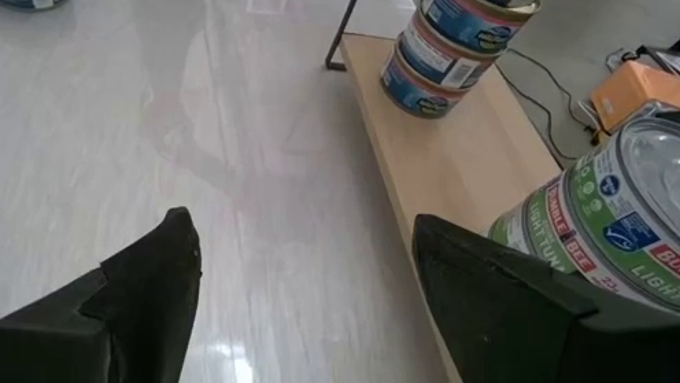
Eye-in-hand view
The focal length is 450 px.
Input: Reading the photo left to right like a line of English text, do you come to the silver-grey lid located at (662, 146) after or before the photo's centre?
Output: after
Input: Mirror this picture across its horizontal midline: is the silver-grey lid now right or left of centre?
Output: right
